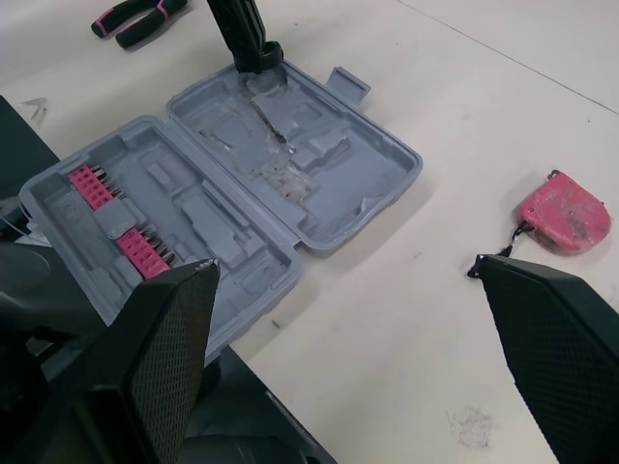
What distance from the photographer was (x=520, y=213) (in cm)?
28.3

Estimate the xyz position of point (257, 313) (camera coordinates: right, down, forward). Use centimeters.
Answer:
(-3.6, 5.3, 24.4)

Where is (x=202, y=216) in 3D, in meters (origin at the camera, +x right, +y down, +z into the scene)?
(-0.083, -0.012, 0.283)

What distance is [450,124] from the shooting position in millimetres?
345

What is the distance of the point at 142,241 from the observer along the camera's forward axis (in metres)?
0.268

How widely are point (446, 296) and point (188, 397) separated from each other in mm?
218

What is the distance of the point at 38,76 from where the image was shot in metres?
0.394

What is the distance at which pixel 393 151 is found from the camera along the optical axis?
30.7 centimetres

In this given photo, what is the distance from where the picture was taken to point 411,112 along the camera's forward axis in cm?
35.3

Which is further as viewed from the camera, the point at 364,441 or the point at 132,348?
the point at 364,441

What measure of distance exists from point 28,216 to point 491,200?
1.217 ft

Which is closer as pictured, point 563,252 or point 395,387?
point 395,387

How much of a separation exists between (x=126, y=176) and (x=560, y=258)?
34.7 cm

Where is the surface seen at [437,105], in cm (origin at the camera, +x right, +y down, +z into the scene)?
(11.8, -12.0, 35.8)

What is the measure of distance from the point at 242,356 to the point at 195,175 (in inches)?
5.86

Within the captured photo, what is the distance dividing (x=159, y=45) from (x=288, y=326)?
35.4 centimetres

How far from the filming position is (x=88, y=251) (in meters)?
0.277

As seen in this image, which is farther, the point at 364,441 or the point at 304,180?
the point at 304,180

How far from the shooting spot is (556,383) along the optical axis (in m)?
0.071

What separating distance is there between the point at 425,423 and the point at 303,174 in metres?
0.196

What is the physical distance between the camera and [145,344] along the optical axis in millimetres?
62

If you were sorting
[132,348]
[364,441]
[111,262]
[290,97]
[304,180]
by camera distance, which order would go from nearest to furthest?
[132,348] < [364,441] < [111,262] < [304,180] < [290,97]

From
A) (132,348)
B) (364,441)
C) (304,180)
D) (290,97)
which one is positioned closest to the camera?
(132,348)
